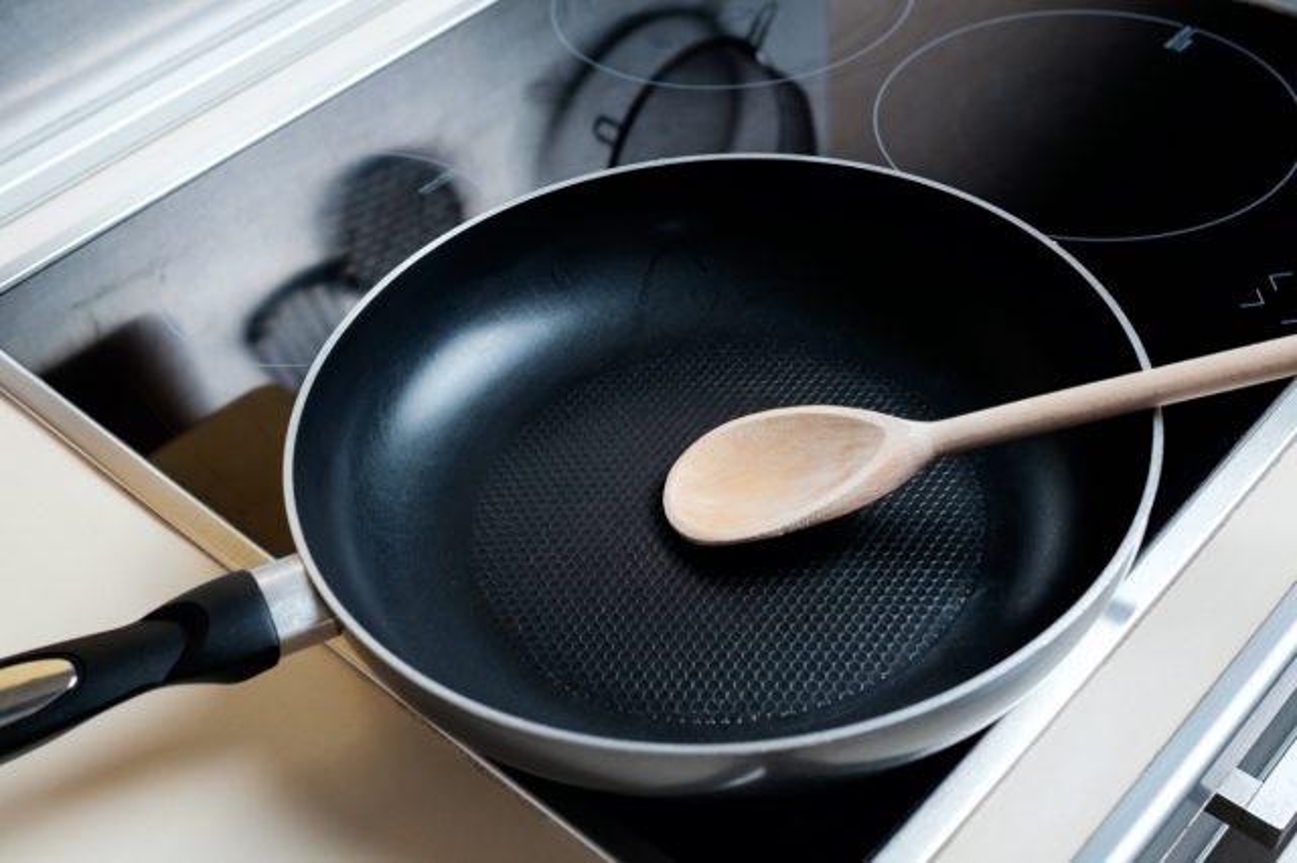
the surface at column 1008, row 742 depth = 631 millimetres.
distance between the pan rim near column 738, row 744 and the spoon bowl near column 789, row 471 = 165 millimetres.
estimated depth of the spoon bowl near column 789, row 471 = 718 millimetres.
camera-nearest of the surface at column 538, row 556 and the pan rim = The pan rim.
the surface at column 625, row 108 distance from lens = 933 millimetres.
the surface at column 1008, row 742 ↔ the surface at column 1178, row 620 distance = 76 millimetres.
the surface at column 1178, row 620 observed depth = 664 millimetres.
the surface at column 538, row 556 to the surface at column 625, row 108 straight line = 285 millimetres.
